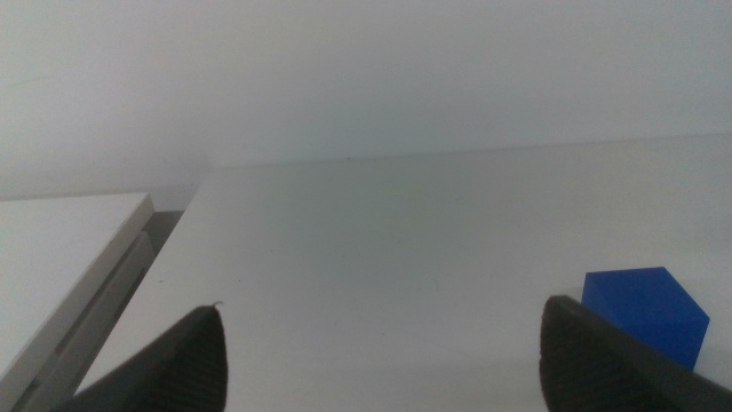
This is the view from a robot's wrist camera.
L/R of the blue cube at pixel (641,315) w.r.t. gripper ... right
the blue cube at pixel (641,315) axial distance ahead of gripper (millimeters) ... 143
